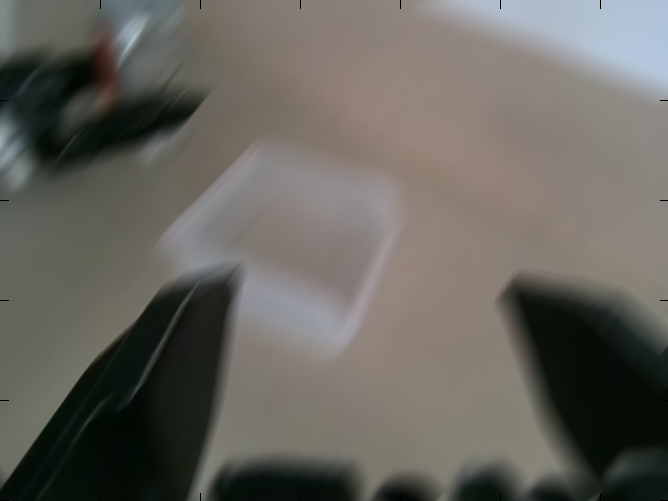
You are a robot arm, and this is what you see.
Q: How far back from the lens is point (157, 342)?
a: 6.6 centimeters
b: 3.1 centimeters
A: a
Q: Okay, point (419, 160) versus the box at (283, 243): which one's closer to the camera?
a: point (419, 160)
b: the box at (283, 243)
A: b
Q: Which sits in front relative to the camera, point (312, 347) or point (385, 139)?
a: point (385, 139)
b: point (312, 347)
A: b
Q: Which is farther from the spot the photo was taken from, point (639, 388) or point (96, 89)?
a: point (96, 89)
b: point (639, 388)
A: a
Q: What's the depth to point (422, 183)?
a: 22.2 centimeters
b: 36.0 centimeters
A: b
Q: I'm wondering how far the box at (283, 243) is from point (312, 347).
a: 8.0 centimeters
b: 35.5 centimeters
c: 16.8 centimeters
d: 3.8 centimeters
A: a
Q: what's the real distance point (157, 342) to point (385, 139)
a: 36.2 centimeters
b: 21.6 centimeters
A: a
